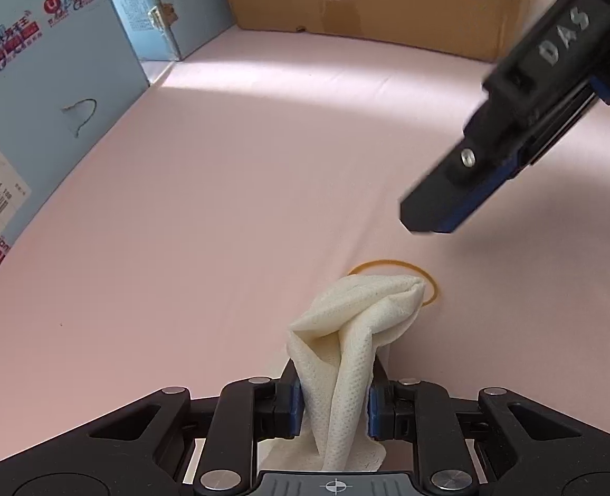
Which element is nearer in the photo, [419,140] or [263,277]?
[263,277]

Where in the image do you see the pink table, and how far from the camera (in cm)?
(231,179), 26.1 cm

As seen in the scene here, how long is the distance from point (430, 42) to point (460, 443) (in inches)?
13.44

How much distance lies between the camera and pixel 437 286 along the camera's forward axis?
18.7 centimetres

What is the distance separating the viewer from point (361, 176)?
23.9cm

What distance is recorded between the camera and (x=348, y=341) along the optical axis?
4.57 inches

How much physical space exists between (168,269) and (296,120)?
0.144 meters

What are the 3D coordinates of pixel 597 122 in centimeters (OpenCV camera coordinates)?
(22.6, -10.3, 23.5)

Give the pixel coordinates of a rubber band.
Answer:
[392,267]

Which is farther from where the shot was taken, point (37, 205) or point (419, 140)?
point (37, 205)

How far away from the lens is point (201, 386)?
0.181m

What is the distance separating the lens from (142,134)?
0.324 m

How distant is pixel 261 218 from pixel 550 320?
170 mm

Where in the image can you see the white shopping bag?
(355, 327)

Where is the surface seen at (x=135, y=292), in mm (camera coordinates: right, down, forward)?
(-103, 26, 222)

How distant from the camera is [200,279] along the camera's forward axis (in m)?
0.218

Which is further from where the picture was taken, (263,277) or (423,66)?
(423,66)

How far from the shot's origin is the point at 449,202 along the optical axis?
14.8cm

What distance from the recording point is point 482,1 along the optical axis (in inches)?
9.66

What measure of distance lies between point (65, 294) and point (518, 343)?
0.276 metres
